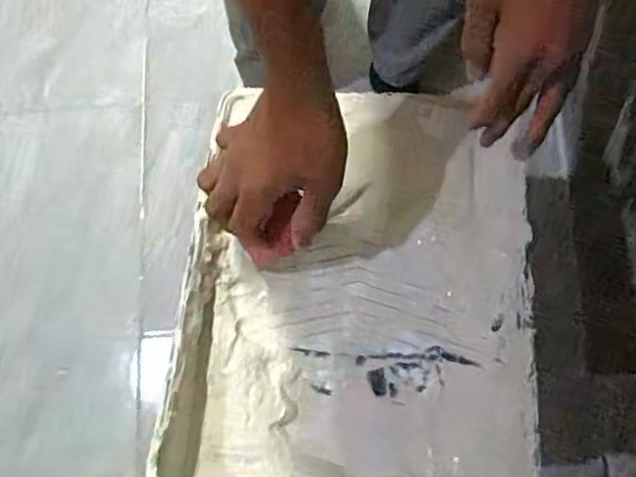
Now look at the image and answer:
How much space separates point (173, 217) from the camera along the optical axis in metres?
1.056

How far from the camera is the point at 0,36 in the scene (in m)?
1.133

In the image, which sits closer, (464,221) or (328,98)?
(328,98)

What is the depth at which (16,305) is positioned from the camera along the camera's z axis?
1.046 metres

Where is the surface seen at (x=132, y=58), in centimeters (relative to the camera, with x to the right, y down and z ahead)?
(-32.0, -31.6, 110.9)

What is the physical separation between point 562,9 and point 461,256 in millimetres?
222

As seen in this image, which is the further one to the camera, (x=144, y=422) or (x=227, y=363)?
(x=144, y=422)

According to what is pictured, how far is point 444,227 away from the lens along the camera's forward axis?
547 mm

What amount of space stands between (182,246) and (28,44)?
1.499 feet

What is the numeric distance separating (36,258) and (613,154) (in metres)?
0.891

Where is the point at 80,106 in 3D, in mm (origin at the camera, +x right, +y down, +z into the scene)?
(-402, -228, 1095)

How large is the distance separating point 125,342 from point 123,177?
0.882 ft

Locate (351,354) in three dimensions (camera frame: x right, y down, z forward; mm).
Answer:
(30, 98, 537)

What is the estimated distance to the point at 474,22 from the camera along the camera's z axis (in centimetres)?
43.5

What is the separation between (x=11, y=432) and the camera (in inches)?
39.19

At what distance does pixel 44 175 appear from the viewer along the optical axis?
1081 mm

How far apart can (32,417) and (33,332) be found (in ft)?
0.426

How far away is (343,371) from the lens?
1.749 feet

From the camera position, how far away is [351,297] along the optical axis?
547 mm

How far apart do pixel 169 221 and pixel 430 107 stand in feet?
1.997

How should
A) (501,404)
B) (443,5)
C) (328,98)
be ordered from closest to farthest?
(328,98), (501,404), (443,5)

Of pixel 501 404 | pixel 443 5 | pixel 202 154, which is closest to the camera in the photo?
pixel 501 404

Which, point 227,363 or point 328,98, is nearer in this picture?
point 328,98
